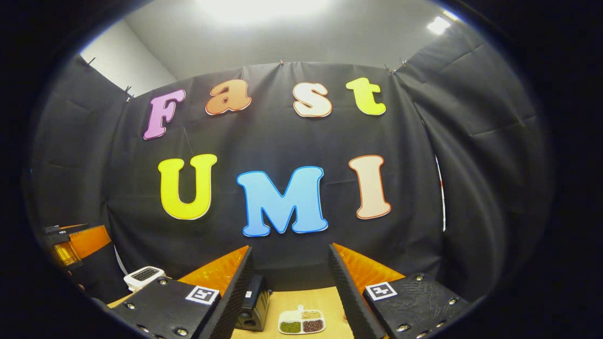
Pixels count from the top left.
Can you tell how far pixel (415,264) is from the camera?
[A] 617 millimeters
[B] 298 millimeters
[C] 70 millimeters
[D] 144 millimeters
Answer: [A]
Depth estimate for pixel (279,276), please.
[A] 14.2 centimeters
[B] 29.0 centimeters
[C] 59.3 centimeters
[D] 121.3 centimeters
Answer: [C]
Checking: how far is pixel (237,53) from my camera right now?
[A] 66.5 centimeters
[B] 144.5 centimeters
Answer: [B]
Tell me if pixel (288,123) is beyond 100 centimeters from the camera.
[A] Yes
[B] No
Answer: [B]
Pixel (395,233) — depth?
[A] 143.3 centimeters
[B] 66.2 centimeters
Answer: [B]
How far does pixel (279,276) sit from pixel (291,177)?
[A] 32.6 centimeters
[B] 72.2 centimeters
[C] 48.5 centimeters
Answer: [C]
